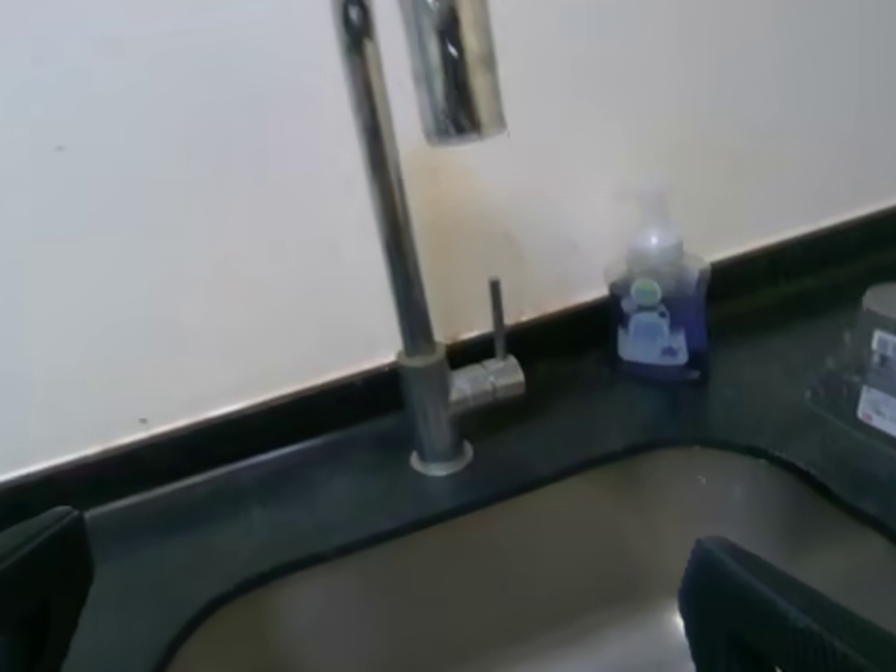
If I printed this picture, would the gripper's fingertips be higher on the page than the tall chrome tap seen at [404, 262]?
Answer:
No.
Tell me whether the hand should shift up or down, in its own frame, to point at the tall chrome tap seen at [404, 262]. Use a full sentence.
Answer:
For pointing at the tall chrome tap seen at [404, 262], the required vertical shift in the gripper frame is down.
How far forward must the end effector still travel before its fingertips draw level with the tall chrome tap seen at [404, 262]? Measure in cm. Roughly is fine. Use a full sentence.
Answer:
The fingertips would draw level with the tall chrome tap seen at [404, 262] after a forward move of 33 cm.
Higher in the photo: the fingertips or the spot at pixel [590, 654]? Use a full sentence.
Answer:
The fingertips are higher in the photo.
